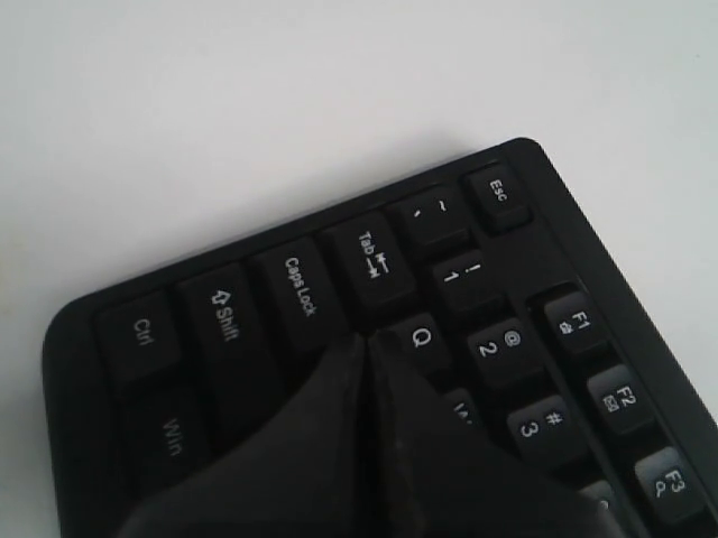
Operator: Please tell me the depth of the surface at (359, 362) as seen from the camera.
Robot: around 9.9 centimeters
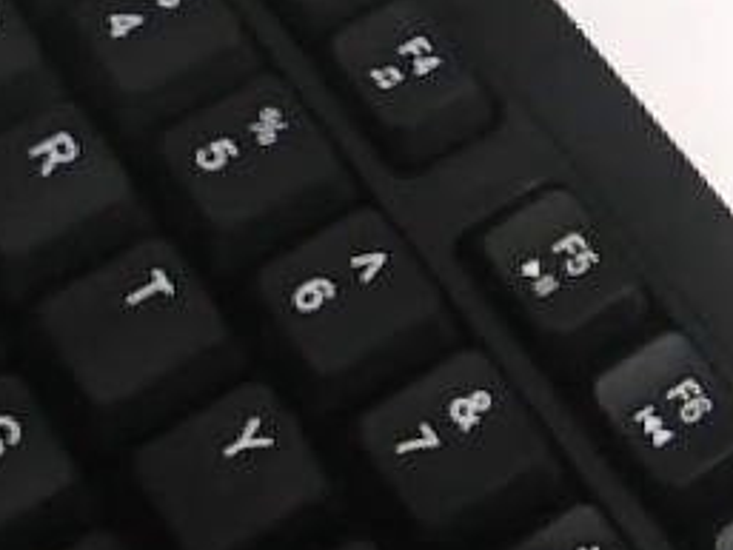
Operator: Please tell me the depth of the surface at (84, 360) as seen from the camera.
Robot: around 13.9 centimeters
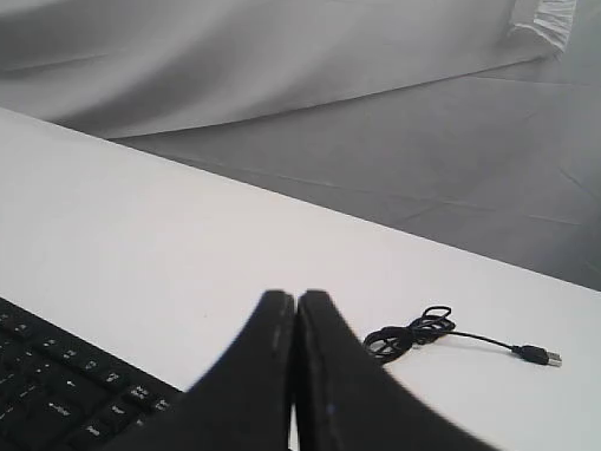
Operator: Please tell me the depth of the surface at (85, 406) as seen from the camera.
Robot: around 35.4 centimeters
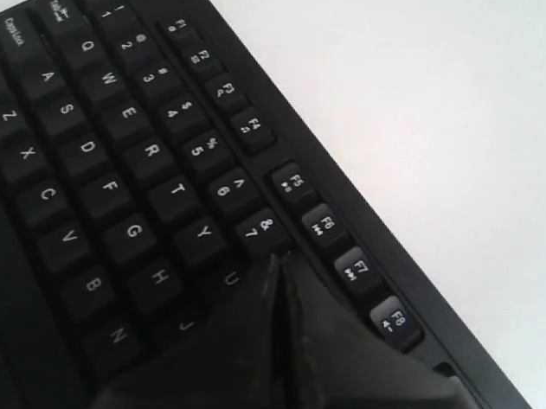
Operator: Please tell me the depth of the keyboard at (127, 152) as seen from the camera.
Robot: around 15.5 centimeters
